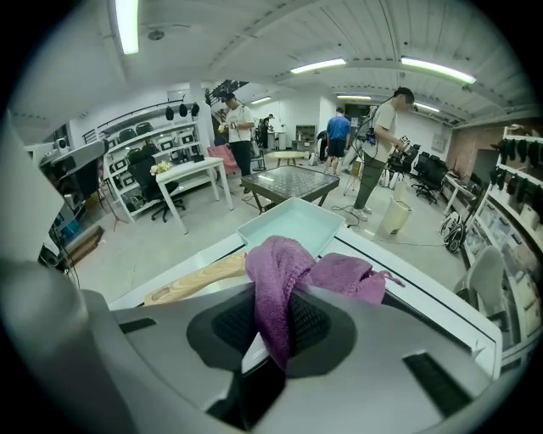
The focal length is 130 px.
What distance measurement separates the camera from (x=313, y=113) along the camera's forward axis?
12.357 feet

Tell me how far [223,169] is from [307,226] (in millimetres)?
1599

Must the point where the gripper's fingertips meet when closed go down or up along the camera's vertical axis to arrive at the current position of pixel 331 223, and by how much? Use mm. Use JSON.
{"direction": "up", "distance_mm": 43}

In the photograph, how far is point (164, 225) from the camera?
169.6 centimetres

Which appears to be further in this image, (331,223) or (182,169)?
(182,169)

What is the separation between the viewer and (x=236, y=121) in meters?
1.682

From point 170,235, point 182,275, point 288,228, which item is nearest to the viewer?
point 182,275

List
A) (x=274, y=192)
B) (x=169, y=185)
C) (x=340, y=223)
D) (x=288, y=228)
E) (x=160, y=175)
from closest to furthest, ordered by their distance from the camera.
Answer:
1. (x=340, y=223)
2. (x=288, y=228)
3. (x=274, y=192)
4. (x=160, y=175)
5. (x=169, y=185)

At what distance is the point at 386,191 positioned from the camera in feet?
7.809

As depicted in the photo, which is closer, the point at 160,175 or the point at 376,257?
the point at 376,257

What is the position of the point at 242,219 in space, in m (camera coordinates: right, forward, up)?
(-0.439, 1.739, -0.012)

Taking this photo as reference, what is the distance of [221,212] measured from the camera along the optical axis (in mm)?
1914

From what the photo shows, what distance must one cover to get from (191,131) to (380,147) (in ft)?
10.752

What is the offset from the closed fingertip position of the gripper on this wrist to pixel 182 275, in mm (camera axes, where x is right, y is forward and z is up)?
(-182, 114, -63)

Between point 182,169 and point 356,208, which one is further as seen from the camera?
point 356,208

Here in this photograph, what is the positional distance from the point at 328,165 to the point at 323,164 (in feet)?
3.735

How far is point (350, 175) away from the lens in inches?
120.86

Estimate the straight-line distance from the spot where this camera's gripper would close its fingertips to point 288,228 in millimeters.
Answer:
230

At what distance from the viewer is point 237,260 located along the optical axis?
192 mm

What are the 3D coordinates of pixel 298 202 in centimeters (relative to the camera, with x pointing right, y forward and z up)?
(6.9, 35.5, 4.8)

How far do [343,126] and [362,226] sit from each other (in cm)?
234.5

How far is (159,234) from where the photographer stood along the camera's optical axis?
153.1cm

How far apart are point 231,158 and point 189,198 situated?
1540mm

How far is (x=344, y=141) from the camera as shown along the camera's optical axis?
99.62 inches

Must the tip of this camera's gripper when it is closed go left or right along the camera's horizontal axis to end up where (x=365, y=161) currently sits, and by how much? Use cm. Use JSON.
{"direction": "right", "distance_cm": 106.5}

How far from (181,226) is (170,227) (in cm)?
44.4

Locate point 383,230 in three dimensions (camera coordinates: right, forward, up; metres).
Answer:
(1.488, 1.414, -0.149)
